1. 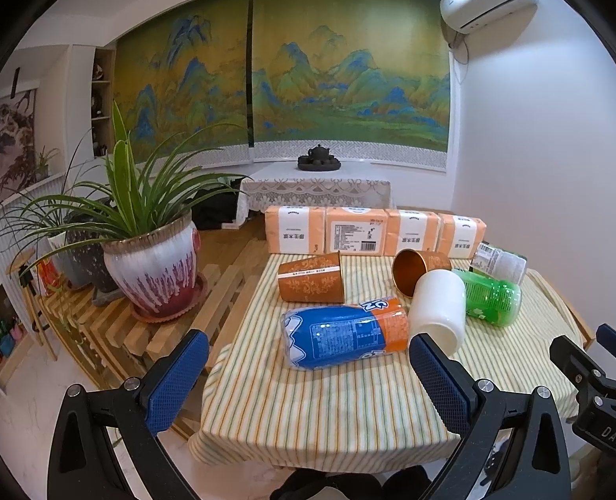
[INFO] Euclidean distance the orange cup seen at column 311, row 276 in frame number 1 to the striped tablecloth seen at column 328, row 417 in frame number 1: 17 centimeters
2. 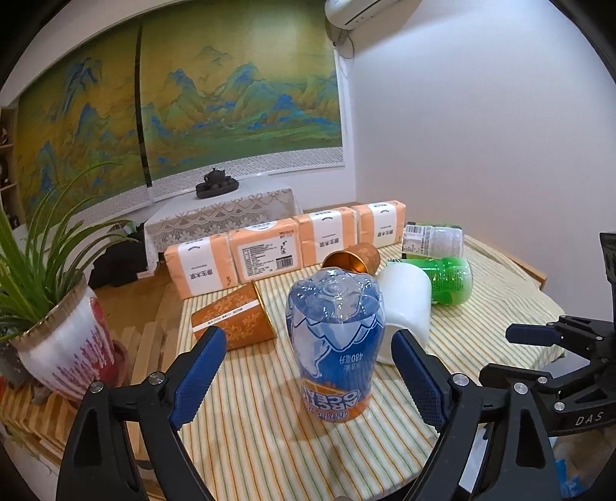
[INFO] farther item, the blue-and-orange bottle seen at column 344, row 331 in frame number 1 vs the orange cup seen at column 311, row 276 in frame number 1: the orange cup
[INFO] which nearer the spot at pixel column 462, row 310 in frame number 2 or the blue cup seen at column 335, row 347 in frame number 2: the blue cup seen at column 335, row 347 in frame number 2
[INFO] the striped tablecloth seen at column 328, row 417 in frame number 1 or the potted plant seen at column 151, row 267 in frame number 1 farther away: the potted plant
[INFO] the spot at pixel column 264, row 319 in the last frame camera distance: 24 centimeters
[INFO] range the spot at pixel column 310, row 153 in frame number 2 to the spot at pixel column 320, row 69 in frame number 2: 72 centimeters
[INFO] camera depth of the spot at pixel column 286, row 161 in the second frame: 165 centimeters
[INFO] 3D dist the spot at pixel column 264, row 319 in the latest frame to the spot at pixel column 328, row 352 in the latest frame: 12 centimeters
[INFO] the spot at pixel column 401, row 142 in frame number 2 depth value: 122 centimeters
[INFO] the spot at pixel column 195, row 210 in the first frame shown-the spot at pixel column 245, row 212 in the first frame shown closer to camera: the spot at pixel column 245, row 212 in the first frame shown
